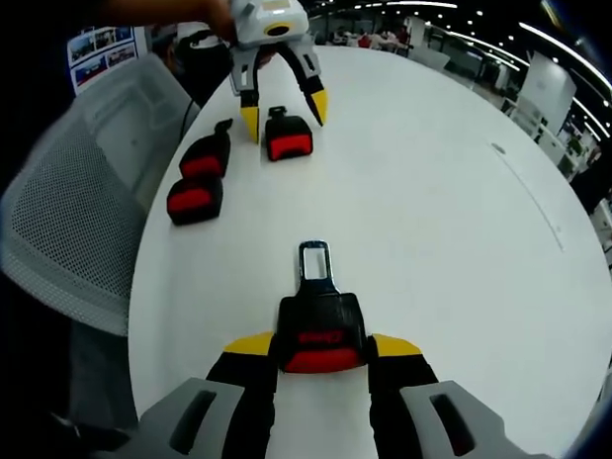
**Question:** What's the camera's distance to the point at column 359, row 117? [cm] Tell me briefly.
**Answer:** I'd estimate 29.7 cm.

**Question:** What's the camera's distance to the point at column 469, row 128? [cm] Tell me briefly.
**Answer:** I'd estimate 32.4 cm.

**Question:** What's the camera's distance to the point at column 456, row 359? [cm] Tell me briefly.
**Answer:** I'd estimate 10.6 cm.

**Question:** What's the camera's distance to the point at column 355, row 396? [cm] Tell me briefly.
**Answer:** I'd estimate 10.2 cm.

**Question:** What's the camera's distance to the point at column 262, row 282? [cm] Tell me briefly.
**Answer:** I'd estimate 15.0 cm.

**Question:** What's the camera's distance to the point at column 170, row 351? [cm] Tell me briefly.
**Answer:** I'd estimate 11.6 cm.

